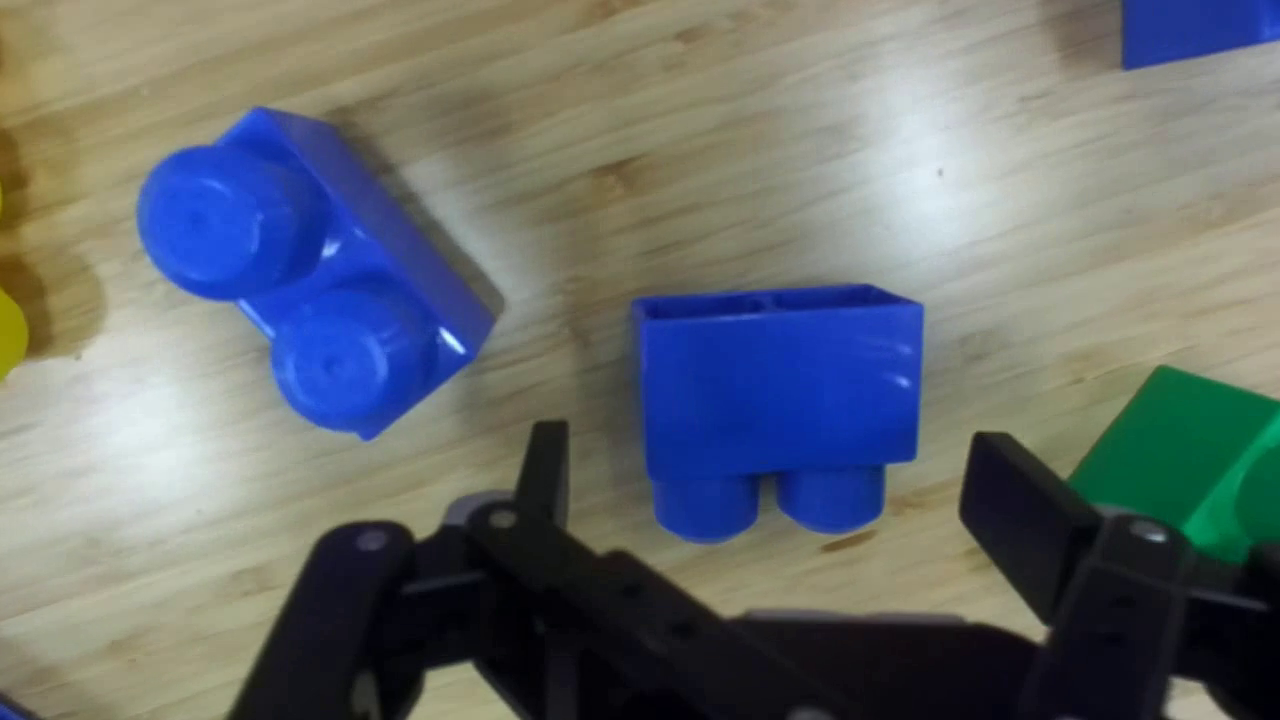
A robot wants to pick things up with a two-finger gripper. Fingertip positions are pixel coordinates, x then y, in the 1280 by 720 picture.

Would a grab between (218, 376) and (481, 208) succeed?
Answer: Yes

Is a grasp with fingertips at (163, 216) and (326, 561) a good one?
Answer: No

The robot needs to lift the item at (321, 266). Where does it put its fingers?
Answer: [[237, 354], [428, 197]]

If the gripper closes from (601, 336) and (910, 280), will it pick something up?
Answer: Yes

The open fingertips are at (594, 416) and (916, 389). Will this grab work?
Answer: Yes

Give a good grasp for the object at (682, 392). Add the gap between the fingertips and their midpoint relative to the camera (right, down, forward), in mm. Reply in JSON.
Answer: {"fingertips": [[721, 554], [794, 236]], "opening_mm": 87, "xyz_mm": [29, 10, 189]}

